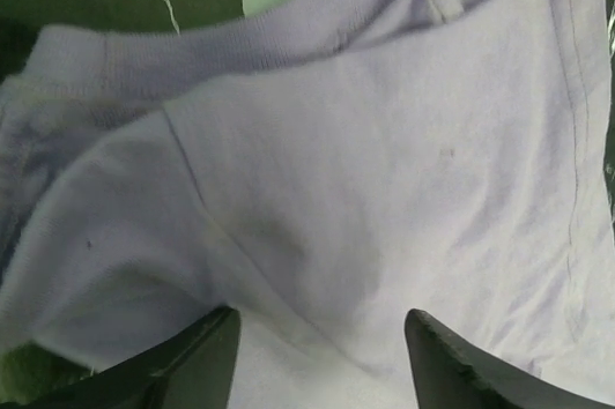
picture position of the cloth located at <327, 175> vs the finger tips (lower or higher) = higher
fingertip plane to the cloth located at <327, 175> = 4.3cm
